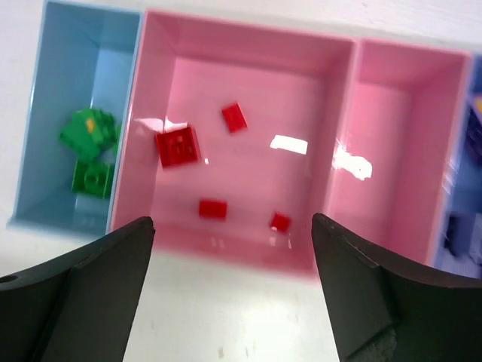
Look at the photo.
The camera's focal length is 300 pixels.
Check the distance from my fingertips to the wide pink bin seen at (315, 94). 0.167 m
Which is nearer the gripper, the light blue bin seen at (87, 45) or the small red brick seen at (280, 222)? The small red brick
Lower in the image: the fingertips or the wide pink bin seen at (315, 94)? The fingertips
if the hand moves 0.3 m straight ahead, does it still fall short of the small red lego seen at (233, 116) No
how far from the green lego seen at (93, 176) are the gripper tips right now 0.167 m
